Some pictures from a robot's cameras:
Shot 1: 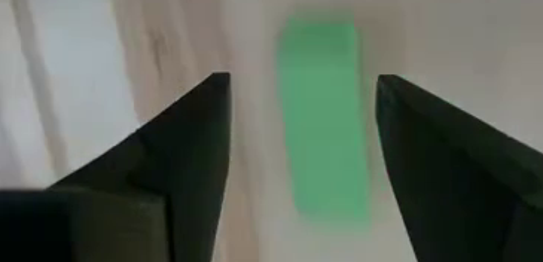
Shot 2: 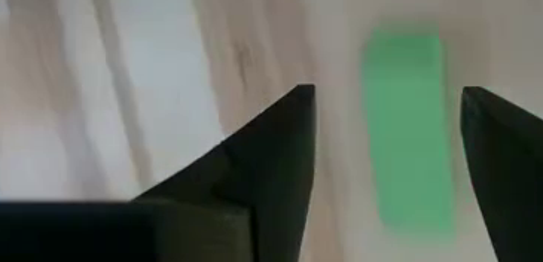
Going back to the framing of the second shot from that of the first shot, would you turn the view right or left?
left
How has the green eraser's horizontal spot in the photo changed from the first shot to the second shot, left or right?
right
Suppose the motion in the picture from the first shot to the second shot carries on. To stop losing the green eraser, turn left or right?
right
